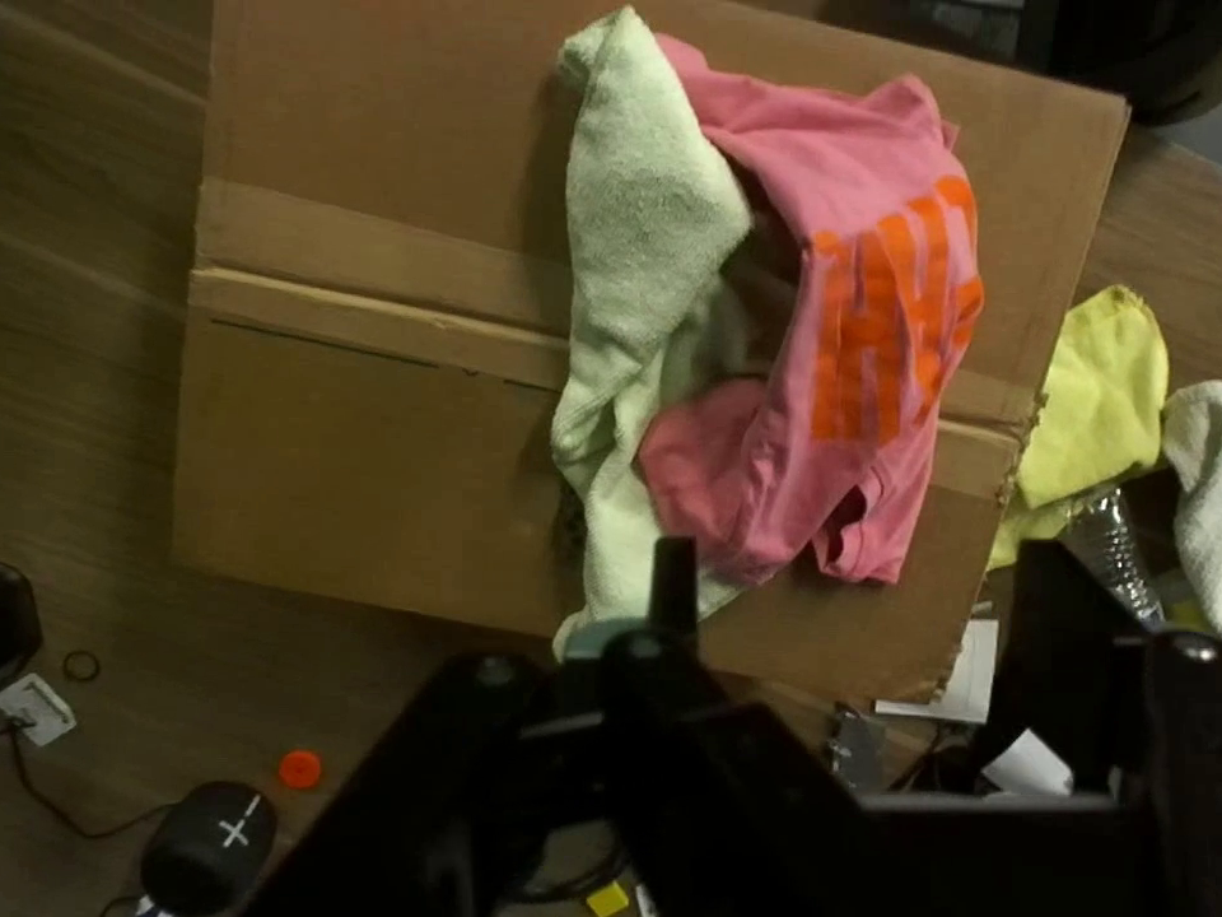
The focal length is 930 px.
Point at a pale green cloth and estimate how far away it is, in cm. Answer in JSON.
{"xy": [661, 218], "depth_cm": 42.5}
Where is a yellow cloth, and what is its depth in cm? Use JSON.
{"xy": [1096, 437], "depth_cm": 76.9}
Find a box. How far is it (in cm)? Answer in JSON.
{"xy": [377, 291], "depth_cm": 49.1}
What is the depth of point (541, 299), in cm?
49.5
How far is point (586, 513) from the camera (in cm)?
50.0
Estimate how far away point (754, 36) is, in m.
0.459
